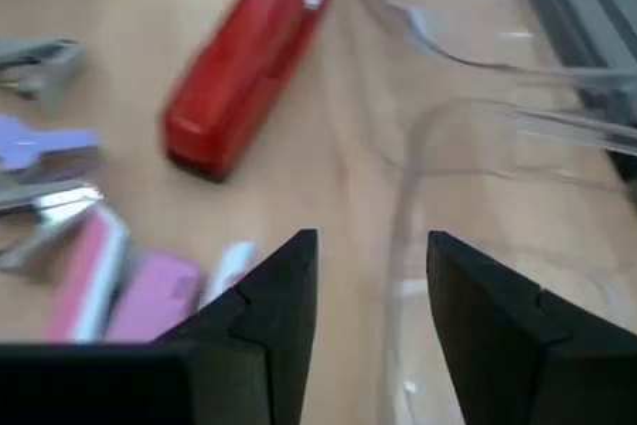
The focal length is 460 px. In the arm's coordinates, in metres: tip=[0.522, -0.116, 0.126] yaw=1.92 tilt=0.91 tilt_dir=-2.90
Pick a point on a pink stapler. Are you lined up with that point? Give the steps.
Pink stapler: at (157, 301)
Where the gripper would land if it went straight down: (316, 351)
Gap right in the picture ≈ -0.073 m
Gap up in the picture ≈ 0.014 m
Picture right, in the arm's axes = (cos(yaw), sin(yaw)) = (cos(1.92), sin(1.92)) = (-0.342, 0.940)
Picture up, in the arm's axes = (-sin(yaw), cos(yaw)) = (-0.940, -0.342)
Move = gap right * picture right + gap up * picture up = -0.073 * (-0.342, 0.940) + 0.014 * (-0.940, -0.342) = (0.012, -0.073) m
New position = tip + move = (0.522, -0.116) + (0.012, -0.073) = (0.534, -0.189) m
Length of the move = sqrt(0.012^2 + (-0.073)^2) = 0.074 m
Lined up (within 0.02 m)? 0.074 >= 0.02, so no
